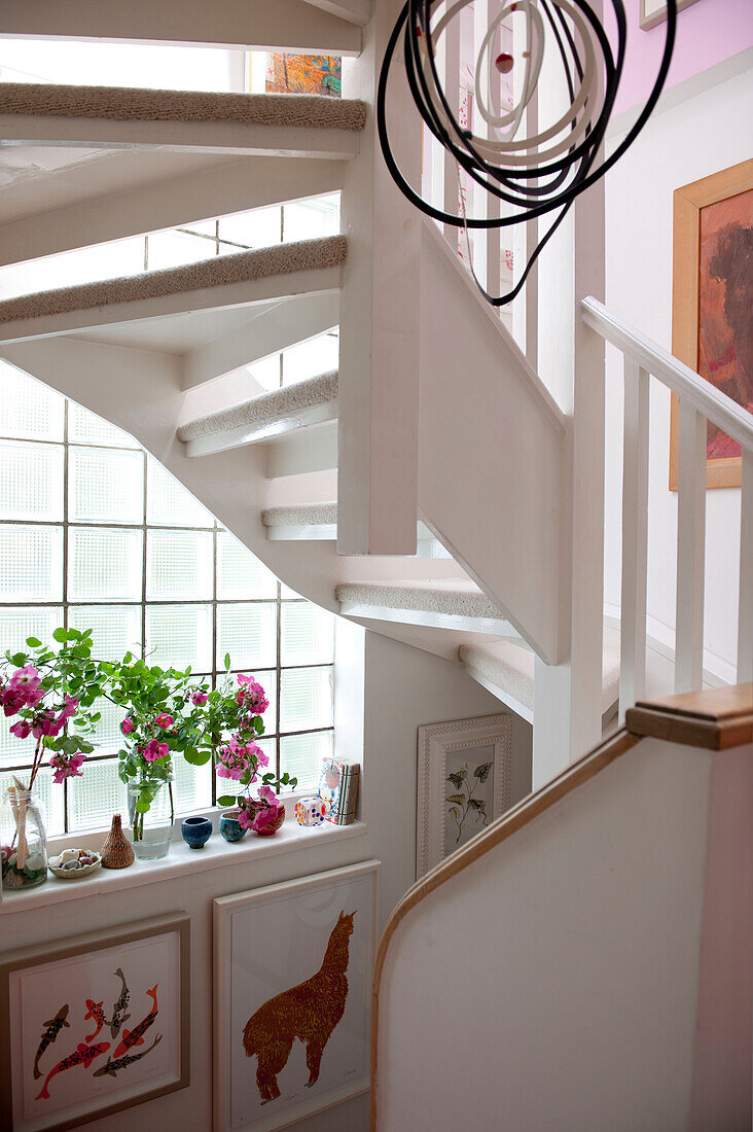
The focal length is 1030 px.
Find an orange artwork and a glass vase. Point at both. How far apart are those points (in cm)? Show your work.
Orange artwork: pixel (727, 308), depth ≈ 275.8 cm
Glass vase: pixel (150, 816), depth ≈ 286.1 cm
Gap in the image plane ≈ 209.8 cm
Depth gap = 286.1 - 275.8 = 10.3 cm
Total distance = sqrt(gap in the image plane^2 + depth gap^2) = sqrt(209.8^2 + 10.3^2) = 210.1 cm
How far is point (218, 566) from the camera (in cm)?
299.8
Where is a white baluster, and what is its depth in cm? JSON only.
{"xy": [633, 536], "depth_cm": 194.2}
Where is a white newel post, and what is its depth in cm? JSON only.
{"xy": [584, 472], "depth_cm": 205.8}
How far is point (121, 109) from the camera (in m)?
1.640
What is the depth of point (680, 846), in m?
1.162
